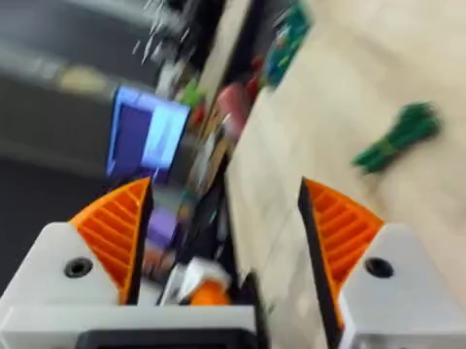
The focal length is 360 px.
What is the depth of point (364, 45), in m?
0.503
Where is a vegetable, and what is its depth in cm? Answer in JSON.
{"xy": [397, 137], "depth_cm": 36.7}
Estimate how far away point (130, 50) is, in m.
2.826
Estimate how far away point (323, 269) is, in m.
0.120
